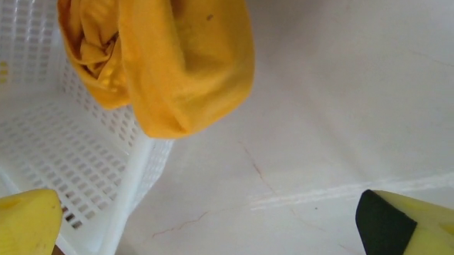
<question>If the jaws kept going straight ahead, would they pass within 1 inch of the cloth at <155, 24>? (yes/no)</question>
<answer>no</answer>
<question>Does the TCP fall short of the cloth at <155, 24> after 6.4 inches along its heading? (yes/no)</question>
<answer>no</answer>
